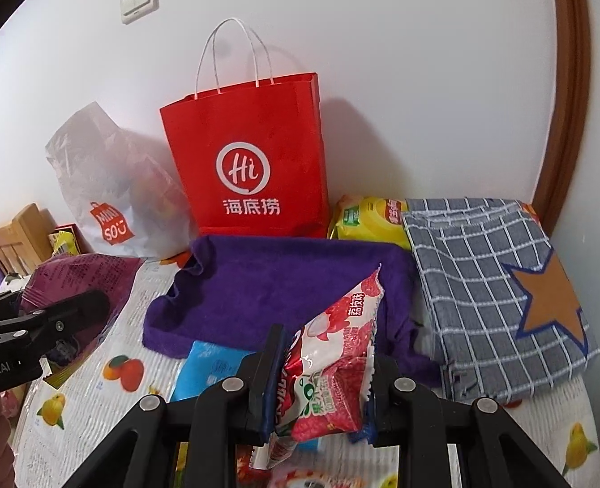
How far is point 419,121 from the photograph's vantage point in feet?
1.35

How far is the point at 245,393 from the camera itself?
0.240ft

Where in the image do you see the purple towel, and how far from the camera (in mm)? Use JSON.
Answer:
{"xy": [267, 288], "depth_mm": 401}

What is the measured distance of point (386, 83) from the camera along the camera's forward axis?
38.3cm

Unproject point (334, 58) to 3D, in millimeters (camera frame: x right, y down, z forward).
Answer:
(49, -301, 371)

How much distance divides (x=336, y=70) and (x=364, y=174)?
19.8 cm

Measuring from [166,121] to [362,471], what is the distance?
49.8 centimetres

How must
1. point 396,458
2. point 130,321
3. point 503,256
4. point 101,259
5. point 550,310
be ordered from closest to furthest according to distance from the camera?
point 101,259
point 396,458
point 550,310
point 503,256
point 130,321

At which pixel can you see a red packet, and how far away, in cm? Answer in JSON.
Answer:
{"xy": [335, 360], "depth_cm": 8.0}

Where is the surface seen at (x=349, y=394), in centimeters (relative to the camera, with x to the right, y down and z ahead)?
(1.4, 4.3, 7.0)

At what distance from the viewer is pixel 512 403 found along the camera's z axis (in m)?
0.21

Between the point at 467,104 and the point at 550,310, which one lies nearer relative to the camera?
the point at 550,310

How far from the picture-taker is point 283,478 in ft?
0.54

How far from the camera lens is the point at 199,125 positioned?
0.35m

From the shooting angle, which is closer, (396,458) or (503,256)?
(396,458)

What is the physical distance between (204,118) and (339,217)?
0.26m

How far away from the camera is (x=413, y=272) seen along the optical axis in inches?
14.27

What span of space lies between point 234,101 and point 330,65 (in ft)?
0.59

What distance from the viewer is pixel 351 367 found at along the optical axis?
7.5 cm
